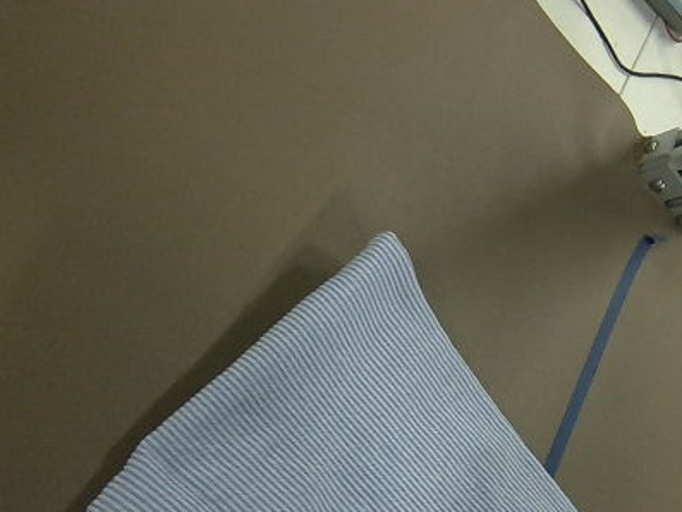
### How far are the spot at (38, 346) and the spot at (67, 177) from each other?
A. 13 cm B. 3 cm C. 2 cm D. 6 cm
D

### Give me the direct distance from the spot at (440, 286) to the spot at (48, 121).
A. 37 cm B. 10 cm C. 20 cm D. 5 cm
C

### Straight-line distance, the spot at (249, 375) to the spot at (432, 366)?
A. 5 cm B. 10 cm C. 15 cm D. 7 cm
B

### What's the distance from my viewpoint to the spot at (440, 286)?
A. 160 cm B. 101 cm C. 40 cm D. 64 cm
C

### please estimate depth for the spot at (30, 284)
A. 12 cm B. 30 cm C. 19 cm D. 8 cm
B

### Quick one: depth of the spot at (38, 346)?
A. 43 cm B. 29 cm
B

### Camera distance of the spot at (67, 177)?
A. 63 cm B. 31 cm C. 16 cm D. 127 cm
B

